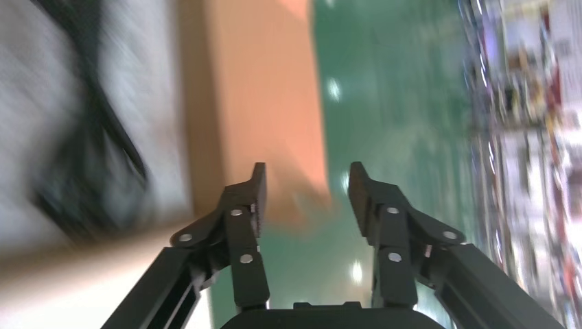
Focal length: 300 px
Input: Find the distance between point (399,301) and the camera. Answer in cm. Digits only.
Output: 7.6
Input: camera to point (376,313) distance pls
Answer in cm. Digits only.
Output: 6.8
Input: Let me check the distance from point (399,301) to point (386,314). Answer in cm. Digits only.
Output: 1.0
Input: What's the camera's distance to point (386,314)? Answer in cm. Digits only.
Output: 6.8
